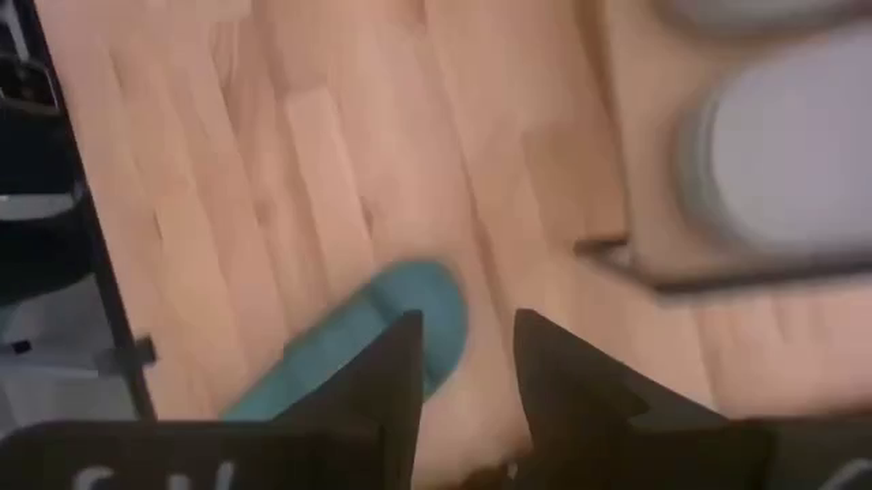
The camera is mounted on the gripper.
How far does the TCP still need to travel forward to reach the level of the inner teal slide located at (416, 286)? Measure in cm. Format: JSON
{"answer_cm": 21.1}
How far should the hand move laterally to line up with the inner teal slide located at (416, 286)? Measure in cm. Format: JSON Use signs: + is left.
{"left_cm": 2.3}
The inner grey-white slide located at (777, 135) on the left side of the tool? Format: JSON
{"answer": false}
Where along the depth axis is the inner grey-white slide located at (777, 135), counting from the camera? Measure in cm. Format: JSON
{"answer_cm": 16.2}
